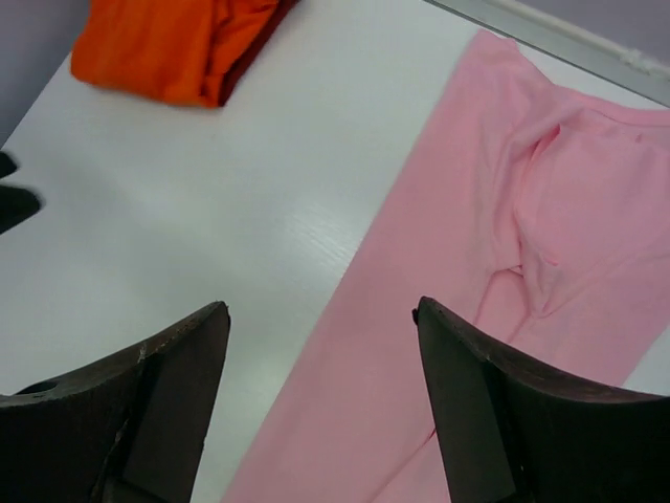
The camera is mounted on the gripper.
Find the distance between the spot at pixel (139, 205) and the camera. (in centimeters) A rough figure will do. 48 centimeters
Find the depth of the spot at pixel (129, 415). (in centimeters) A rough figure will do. 8 centimeters
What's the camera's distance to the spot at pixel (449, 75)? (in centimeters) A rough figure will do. 40 centimeters
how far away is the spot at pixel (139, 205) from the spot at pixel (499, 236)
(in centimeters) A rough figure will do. 39 centimeters
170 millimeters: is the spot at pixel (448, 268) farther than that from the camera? yes
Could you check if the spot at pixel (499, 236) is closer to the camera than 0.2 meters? no
